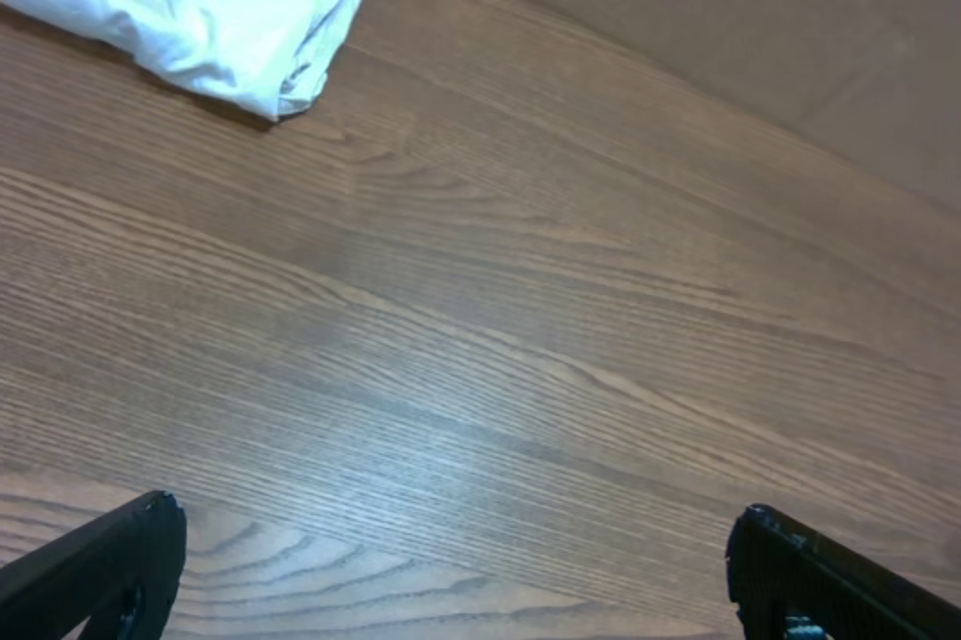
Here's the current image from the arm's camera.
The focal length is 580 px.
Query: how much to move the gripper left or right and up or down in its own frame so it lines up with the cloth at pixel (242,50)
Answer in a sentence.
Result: It's 0.146 metres left and 0.066 metres up in the gripper's frame.
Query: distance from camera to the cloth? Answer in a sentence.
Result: Relative to the camera, the cloth sits at a depth of 0.384 metres.
